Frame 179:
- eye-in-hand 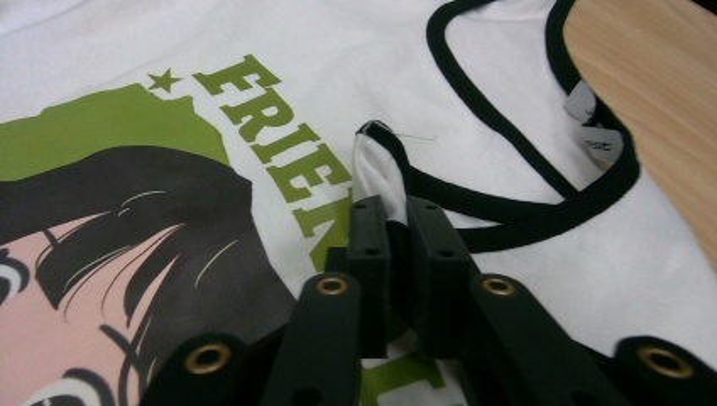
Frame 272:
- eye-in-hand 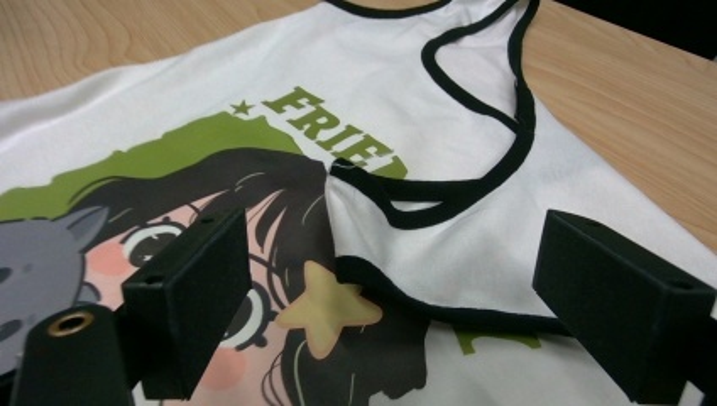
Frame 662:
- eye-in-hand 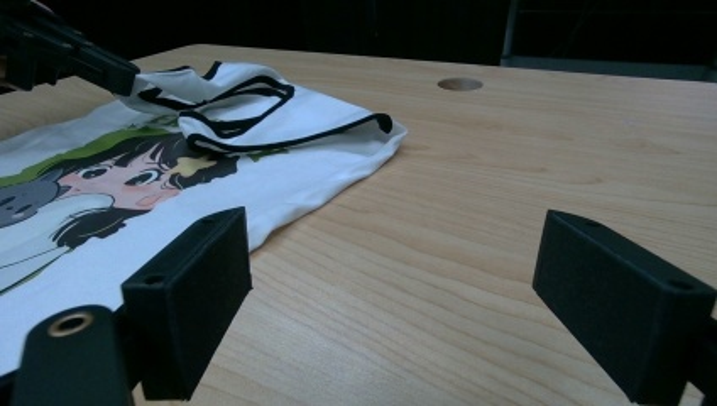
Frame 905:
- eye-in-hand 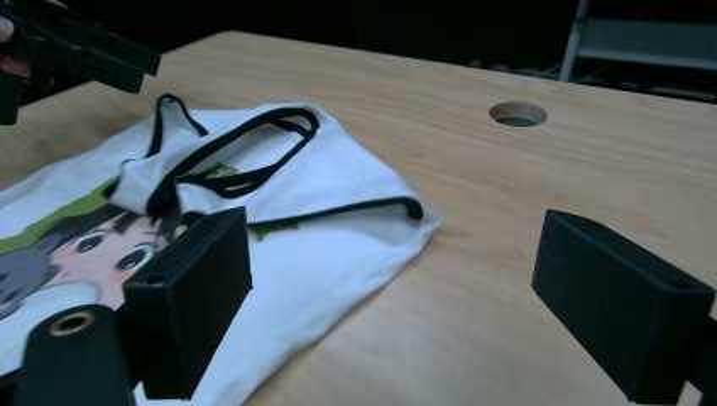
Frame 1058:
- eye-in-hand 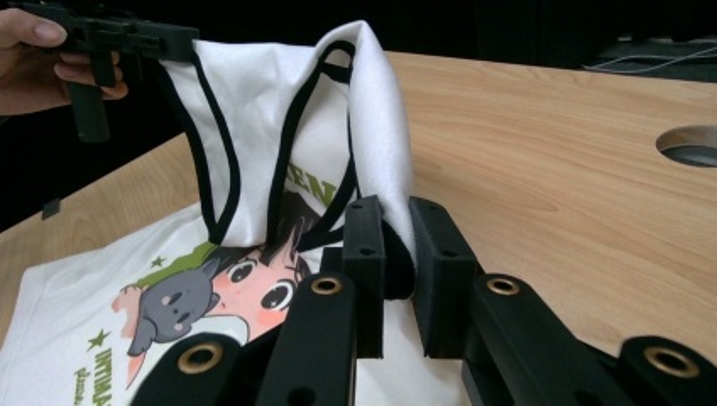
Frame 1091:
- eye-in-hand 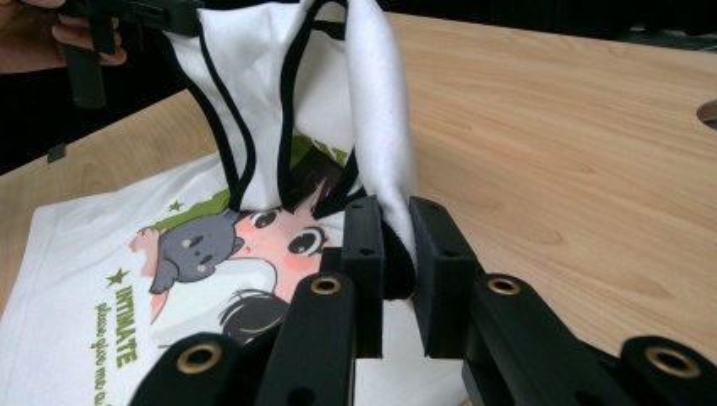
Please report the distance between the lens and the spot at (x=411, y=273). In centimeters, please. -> about 8.8 centimetres
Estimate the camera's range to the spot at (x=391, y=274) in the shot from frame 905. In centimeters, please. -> about 20.9 centimetres
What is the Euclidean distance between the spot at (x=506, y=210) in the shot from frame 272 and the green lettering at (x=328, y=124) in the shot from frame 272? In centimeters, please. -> about 10.2 centimetres
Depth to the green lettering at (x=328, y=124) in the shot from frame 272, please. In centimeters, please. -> about 20.2 centimetres
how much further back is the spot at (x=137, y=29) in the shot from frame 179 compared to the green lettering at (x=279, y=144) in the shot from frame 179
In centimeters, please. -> about 2.5 centimetres
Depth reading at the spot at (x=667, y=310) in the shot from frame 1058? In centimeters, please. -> about 17.4 centimetres
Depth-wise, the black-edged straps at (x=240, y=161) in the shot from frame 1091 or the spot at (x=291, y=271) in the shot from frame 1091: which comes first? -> the spot at (x=291, y=271) in the shot from frame 1091
